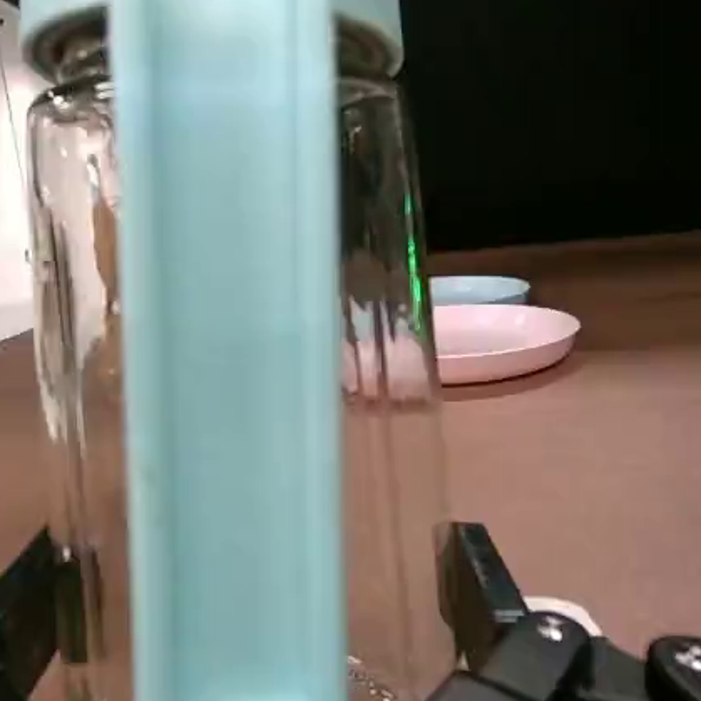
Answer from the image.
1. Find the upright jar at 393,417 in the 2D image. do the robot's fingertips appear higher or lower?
lower
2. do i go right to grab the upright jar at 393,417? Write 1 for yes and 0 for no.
1
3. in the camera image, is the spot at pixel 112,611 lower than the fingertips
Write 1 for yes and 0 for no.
1
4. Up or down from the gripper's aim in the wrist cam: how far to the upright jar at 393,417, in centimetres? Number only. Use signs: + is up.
3.6
